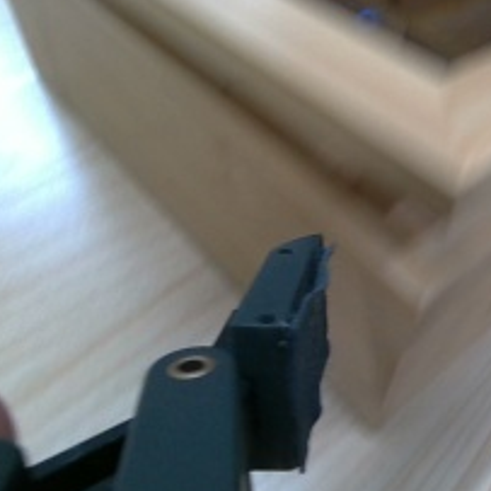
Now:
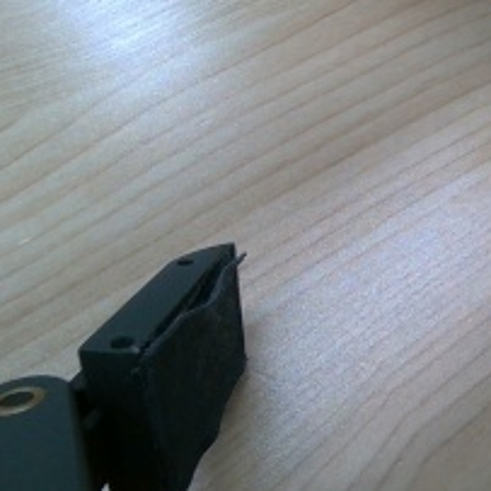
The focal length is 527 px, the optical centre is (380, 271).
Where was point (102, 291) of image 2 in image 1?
out of view
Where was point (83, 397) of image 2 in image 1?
on the gripper
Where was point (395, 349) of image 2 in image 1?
out of view
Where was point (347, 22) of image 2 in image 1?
[109, 357]
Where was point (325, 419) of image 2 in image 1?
out of view
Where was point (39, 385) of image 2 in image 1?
on the gripper
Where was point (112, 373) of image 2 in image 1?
on the gripper
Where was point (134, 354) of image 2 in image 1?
on the gripper
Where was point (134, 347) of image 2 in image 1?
on the gripper
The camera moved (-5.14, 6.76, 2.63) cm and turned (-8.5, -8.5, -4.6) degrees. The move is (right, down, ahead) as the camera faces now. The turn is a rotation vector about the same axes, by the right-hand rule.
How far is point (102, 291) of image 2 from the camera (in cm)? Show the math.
Match in image 1: out of view, so can't triangulate
Depth ≈ 10.9 cm
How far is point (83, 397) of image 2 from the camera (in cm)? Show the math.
Match in image 1: it moves with the camera, so can't triangulate
Depth ≈ 6.3 cm
